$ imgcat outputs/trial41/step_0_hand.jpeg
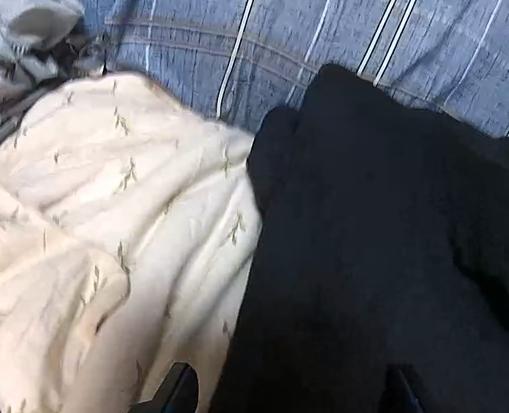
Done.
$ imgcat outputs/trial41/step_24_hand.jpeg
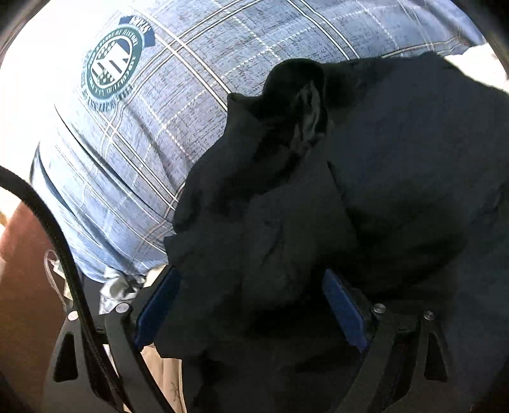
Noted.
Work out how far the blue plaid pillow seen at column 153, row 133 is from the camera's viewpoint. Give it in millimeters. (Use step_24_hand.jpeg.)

217

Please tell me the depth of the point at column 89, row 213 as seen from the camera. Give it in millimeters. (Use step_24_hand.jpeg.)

282

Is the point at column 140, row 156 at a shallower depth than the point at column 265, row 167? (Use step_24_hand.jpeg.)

nope

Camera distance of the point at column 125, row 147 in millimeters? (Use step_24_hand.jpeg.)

226

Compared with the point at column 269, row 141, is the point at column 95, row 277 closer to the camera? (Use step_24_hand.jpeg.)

nope

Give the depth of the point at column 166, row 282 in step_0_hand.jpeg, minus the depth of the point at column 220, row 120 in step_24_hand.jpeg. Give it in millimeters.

-60

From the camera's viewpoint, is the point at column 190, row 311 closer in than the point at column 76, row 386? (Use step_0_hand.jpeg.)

nope

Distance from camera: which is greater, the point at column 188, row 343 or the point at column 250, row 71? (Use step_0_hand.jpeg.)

point at column 250, row 71

